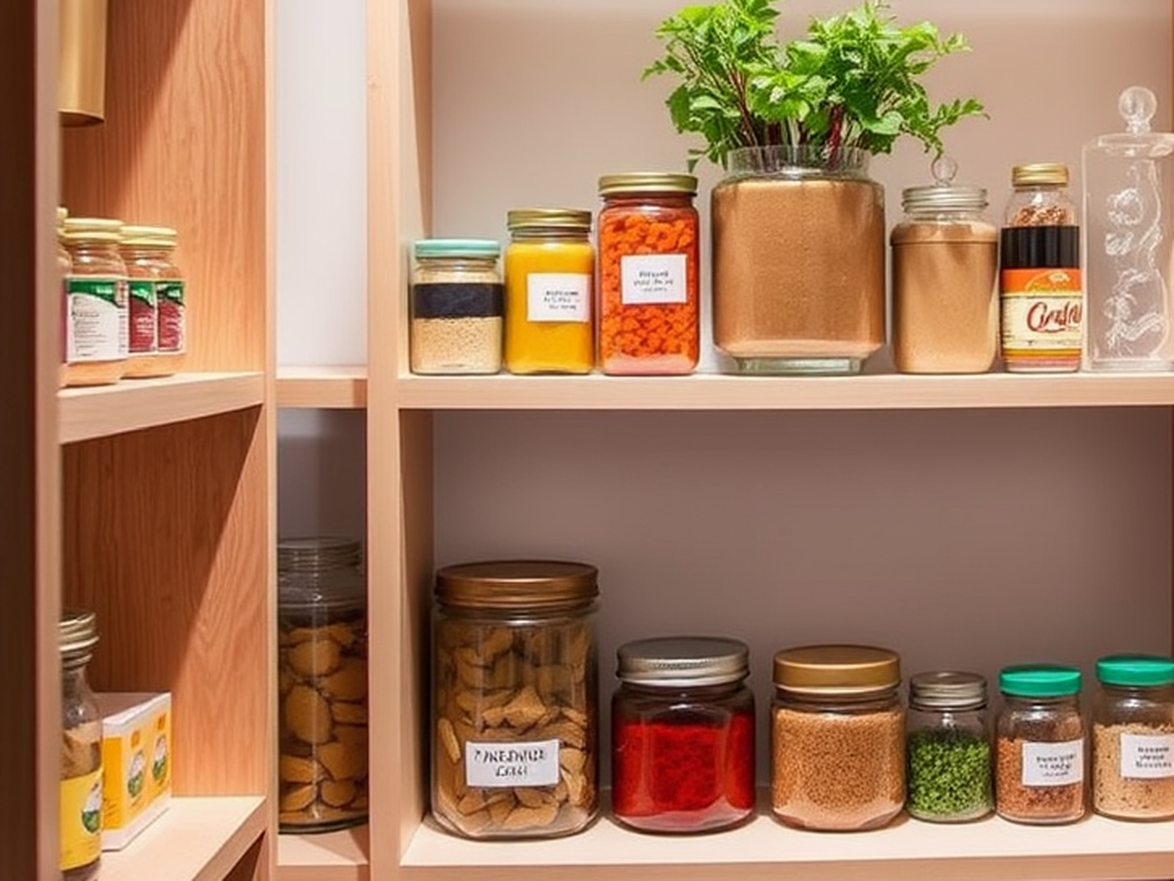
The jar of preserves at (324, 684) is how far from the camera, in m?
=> 1.489 metres
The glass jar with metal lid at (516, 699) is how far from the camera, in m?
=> 1.478 metres
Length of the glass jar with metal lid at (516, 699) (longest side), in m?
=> 0.169 metres
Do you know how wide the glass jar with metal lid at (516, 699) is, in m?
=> 0.098 metres
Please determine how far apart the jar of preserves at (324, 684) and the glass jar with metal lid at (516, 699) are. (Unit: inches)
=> 4.7 inches
